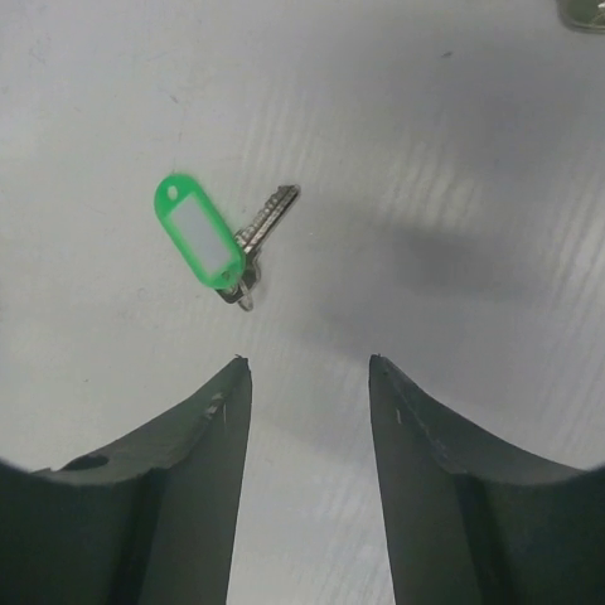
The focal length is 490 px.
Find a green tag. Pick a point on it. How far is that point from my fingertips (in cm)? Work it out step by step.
Where the fingertips would meet: at (309, 367), depth ~ 14.9 cm
Green tag: at (190, 219), depth ~ 19.1 cm
Ahead = object depth - fingertip depth = 19.1 - 14.9 = 4.2 cm
Right of the fingertips ~ -4.6 cm
Down from the fingertips ~ -5.2 cm
Distance = sqrt(ahead**2 + right**2 + down**2) = sqrt(4.2**2 + (-4.6)**2 + (-5.2)**2) = 8.1 cm
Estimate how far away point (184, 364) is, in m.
0.211
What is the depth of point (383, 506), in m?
0.124
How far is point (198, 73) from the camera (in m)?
0.177
